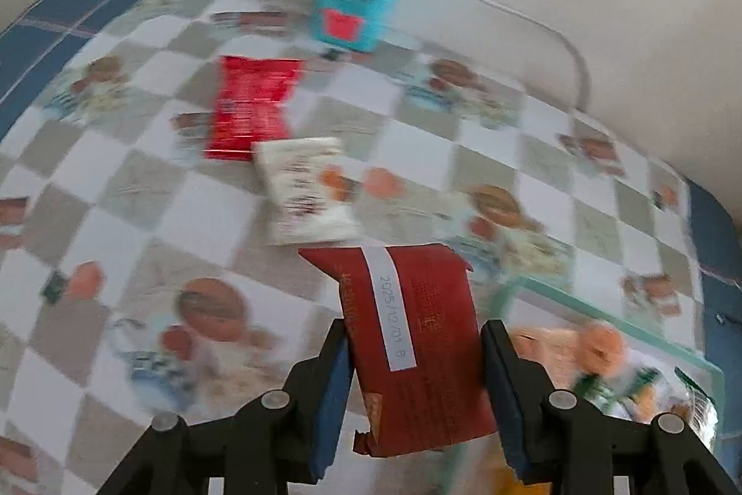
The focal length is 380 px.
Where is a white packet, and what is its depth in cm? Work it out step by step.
Pixel: (306, 193)
Edge pixels: (268, 200), (340, 186)
Apparent span = sqrt((340 - 268)^2 + (200 - 186)^2) = 73 px
True span: about 5.2 cm
Depth = focal length * true span / apparent span = 380 * 5.2 / 73 = 27.1 cm
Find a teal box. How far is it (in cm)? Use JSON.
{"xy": [352, 3], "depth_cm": 31.3}
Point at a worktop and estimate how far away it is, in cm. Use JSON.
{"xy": [111, 211], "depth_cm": 21.7}
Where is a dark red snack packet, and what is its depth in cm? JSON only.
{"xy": [416, 352], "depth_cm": 9.9}
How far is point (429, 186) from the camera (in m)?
0.312
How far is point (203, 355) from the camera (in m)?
0.200
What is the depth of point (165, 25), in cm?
31.5
